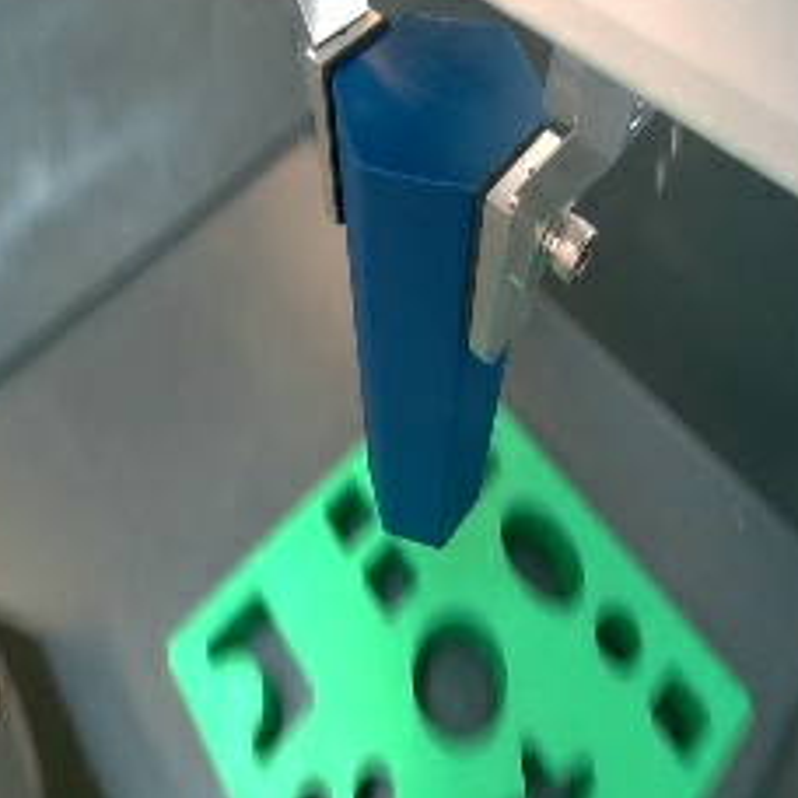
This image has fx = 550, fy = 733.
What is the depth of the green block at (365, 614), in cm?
31.8
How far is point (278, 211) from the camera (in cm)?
52.0
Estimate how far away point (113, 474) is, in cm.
41.4
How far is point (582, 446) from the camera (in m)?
0.410
